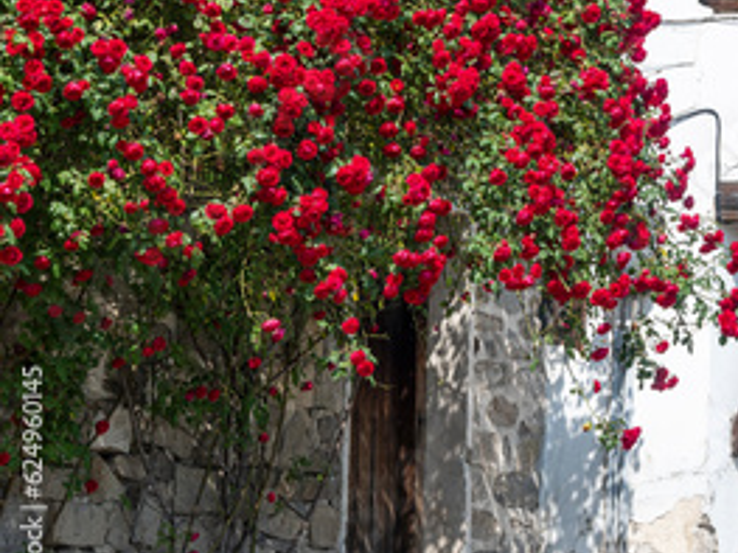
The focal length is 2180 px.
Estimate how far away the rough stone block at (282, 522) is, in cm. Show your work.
Opposite edges: (260, 522), (308, 522)
True span ≈ 21.5 cm
Span in pixels = 308 − 260 = 48 px
Depth = focal length × true span / span in pixels = 2180 × 21.5 / 48 = 976.5 cm
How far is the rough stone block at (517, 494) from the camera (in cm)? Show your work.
Opposite edges: (494, 491), (540, 491)
True span ≈ 25.4 cm
Span in pixels = 540 − 494 = 46 px
Depth = focal length × true span / span in pixels = 2180 × 25.4 / 46 = 1203.7 cm
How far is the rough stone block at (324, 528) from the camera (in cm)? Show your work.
Opposite edges: (325, 502), (325, 549)
True span ≈ 21.9 cm
Span in pixels = 549 − 502 = 47 px
Depth = focal length × true span / span in pixels = 2180 × 21.9 / 47 = 1015.8 cm
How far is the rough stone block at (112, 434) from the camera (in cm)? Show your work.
Opposite edges: (118, 407), (118, 454)
True span ≈ 18.9 cm
Span in pixels = 454 − 407 = 47 px
Depth = focal length × true span / span in pixels = 2180 × 18.9 / 47 = 876.6 cm
